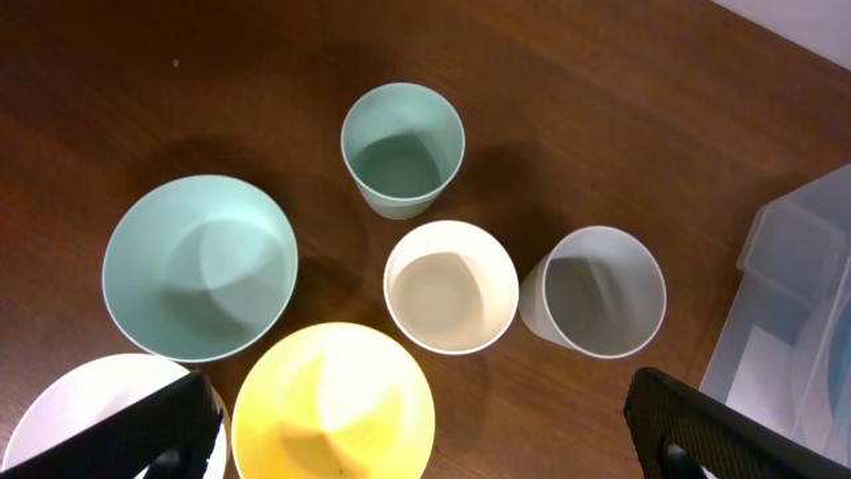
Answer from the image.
Reading this image like a line of English text, which would you reach first, the teal cup seen at (202,254) or the white cup seen at (450,274)?
Options: the white cup | the teal cup
the teal cup
The arm sets a ruler down so it separates the white cup seen at (450,274) from the teal cup seen at (202,254). Which side of the ruler is the white cup seen at (450,274) on in the image, left or right?
Options: left | right
right
